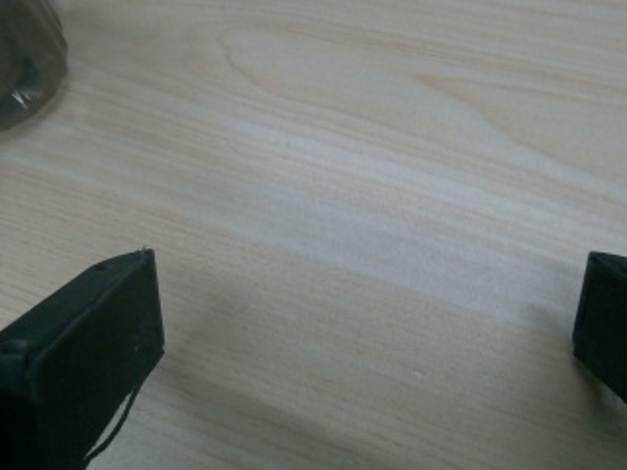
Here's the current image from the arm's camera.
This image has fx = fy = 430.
Report the depth value at the surface at 578,234. Use centimetres.
Answer:
10.7 centimeters
Report the depth value at the surface at 128,20. Use centimetres.
Answer:
15.9 centimeters
Report the depth value at the surface at 567,249. Use centimetres.
Answer:
10.5 centimeters
Report the depth value at the surface at 594,318. Use centimetres.
Answer:
7.6 centimeters
Report the depth value at the surface at 175,341. Use centimetres.
Answer:
10.3 centimeters
